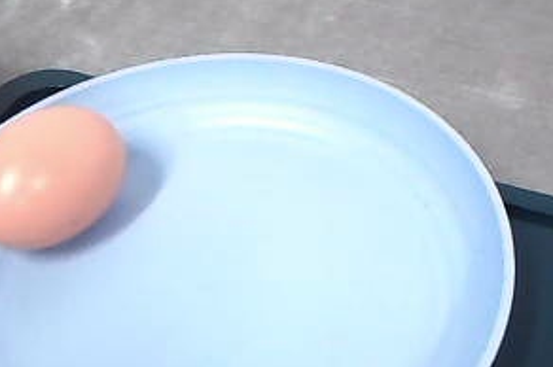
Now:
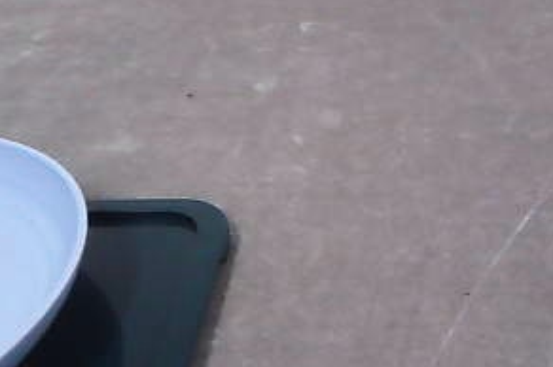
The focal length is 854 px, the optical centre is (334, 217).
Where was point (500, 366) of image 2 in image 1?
out of view
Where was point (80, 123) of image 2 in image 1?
[459, 51]
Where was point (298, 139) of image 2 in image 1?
out of view
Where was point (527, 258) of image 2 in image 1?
out of view
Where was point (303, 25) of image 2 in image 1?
out of view
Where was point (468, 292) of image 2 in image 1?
out of view
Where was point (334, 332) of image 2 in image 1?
out of view
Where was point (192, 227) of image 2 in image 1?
out of view
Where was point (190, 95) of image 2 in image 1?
out of view
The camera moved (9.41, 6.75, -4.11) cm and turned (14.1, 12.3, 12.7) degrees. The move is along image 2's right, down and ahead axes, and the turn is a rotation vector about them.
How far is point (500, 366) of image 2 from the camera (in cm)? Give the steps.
In image 1: out of view, so can't triangulate
Estimated depth ~ 28.4 cm
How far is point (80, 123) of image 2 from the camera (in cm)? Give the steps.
In image 1: (459, 51)
Lens distortion: small
Corrected for the turn = (459, 51) rotated by (-14.1, -12.3, -12.7) degrees = (259, 260)
Disparity in x = 259 - 80 = 179 px
Pixels from centre = 259 - 334 = -75 px
Depth = (focal length * move right - pixels from centre * move ahead) / disparity = (854 * 9.41 - (-75) * (-4.11)) / 179 = (8036.14 - 308.25) / 179 = 7727.89 / 179 = 43.2 cm
